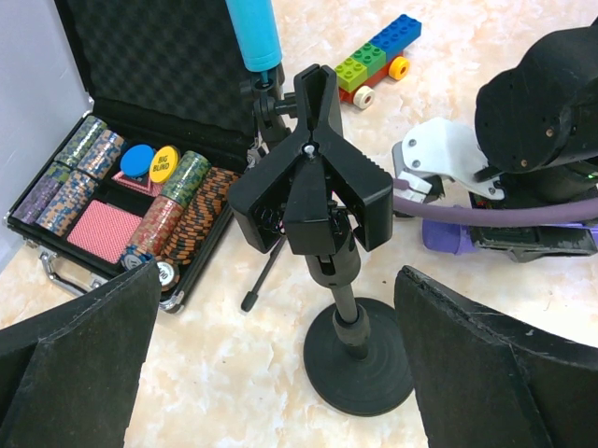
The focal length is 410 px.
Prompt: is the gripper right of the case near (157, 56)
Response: yes

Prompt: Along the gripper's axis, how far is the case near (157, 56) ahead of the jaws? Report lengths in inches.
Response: 15.6

